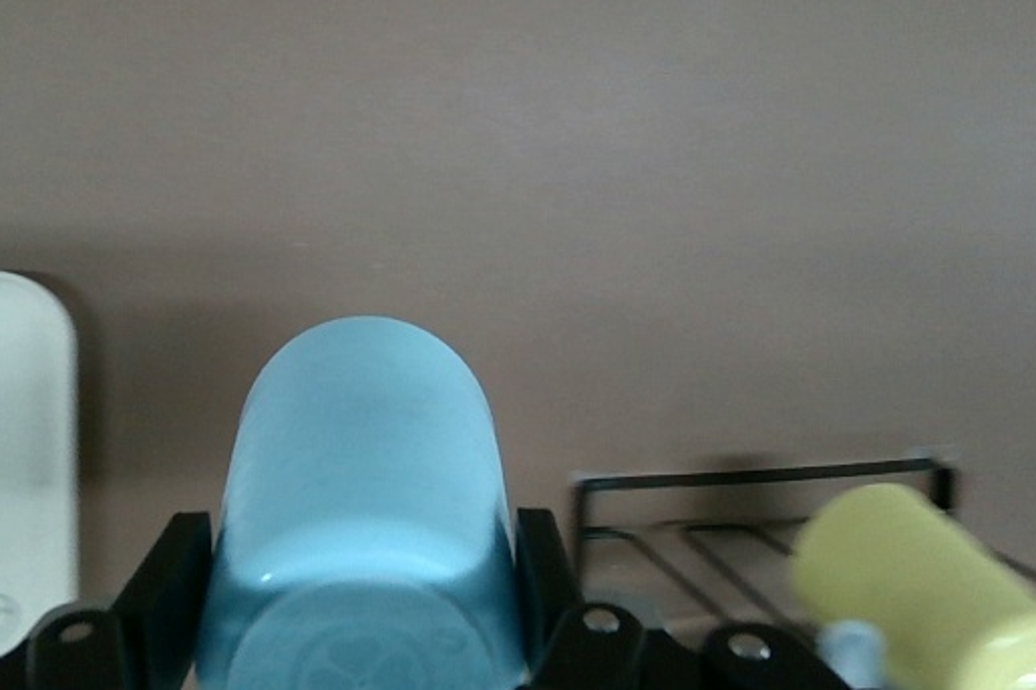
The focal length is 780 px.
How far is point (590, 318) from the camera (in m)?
0.412
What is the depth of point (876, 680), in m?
0.290
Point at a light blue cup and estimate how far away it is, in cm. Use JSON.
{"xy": [363, 604], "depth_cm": 12.1}
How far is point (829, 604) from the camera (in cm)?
33.7
